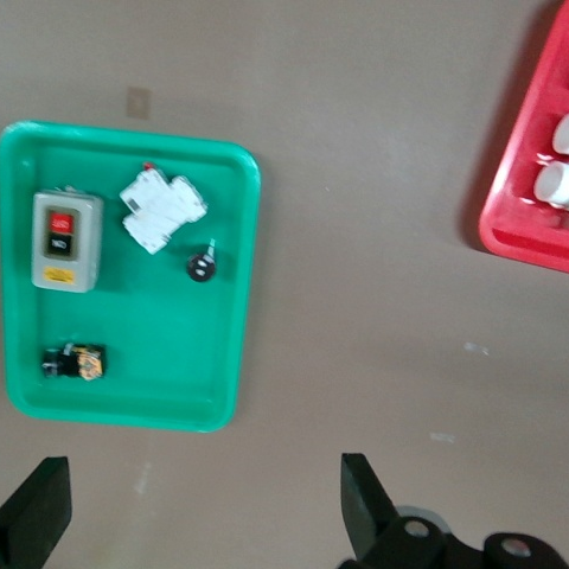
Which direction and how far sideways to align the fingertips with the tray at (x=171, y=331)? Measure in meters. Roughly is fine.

left by 0.07 meters

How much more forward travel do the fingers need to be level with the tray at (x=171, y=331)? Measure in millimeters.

375 millimeters

